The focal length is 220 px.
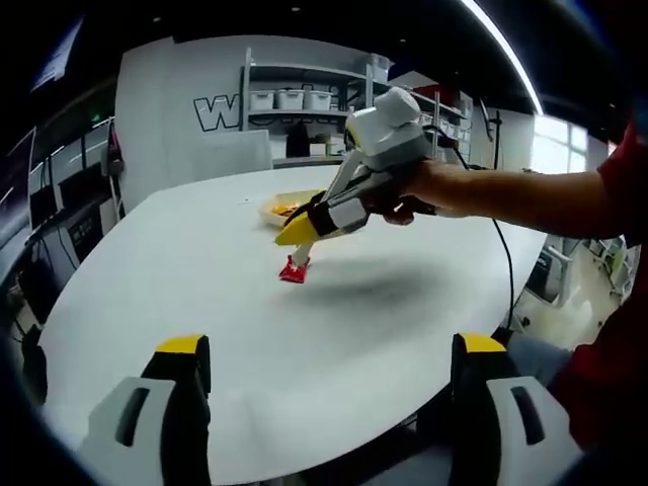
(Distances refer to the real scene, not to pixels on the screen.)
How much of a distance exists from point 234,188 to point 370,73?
244.4 cm

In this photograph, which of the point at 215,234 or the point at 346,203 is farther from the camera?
the point at 215,234

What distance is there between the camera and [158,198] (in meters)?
0.71

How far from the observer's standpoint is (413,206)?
0.763ft

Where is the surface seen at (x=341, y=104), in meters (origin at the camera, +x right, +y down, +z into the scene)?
(0.197, -2.027, 2.623)

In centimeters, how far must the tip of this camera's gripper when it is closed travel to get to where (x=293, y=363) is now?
6.9

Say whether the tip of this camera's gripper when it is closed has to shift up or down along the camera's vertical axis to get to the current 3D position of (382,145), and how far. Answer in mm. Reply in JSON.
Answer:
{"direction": "up", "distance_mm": 141}

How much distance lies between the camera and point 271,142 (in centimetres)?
220.9

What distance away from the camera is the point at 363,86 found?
2.26m

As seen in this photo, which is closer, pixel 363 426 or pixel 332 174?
pixel 363 426

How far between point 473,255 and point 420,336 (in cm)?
23.1

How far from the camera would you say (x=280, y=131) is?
7.745 ft

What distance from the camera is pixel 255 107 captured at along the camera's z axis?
1.78 meters

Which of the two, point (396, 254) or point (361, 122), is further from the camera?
point (396, 254)

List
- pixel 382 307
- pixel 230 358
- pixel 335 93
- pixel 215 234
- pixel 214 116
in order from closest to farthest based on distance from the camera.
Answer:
pixel 230 358 → pixel 382 307 → pixel 215 234 → pixel 214 116 → pixel 335 93

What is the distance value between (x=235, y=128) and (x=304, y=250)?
2623 millimetres

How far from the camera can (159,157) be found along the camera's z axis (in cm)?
173.2

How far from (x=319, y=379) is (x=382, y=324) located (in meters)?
0.09

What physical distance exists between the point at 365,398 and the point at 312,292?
0.14 meters

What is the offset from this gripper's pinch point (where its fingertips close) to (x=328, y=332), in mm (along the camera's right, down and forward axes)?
(3, 34, 70)

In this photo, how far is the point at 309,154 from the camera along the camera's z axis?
244.0 centimetres

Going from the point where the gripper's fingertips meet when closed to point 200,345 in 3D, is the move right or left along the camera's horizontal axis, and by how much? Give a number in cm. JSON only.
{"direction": "left", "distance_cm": 6.4}

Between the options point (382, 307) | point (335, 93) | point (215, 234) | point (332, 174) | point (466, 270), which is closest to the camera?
point (382, 307)

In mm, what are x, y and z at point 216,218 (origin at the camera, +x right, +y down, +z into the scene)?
(-269, -64, 464)

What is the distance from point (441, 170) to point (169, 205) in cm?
79.8

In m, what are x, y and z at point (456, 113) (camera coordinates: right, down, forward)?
(2.509, -2.567, 3.058)

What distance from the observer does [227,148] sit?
102.5 cm
